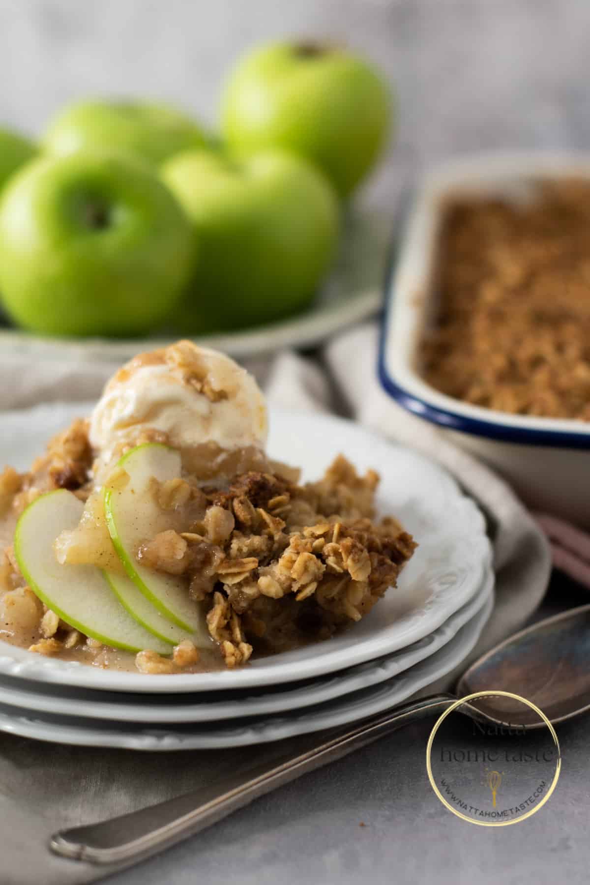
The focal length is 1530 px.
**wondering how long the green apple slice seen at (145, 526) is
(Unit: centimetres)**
6.0

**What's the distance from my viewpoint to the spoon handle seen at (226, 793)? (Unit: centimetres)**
41.6

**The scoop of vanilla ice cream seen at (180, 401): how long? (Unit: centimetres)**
5.5

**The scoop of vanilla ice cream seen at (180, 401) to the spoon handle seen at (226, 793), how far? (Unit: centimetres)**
13.4

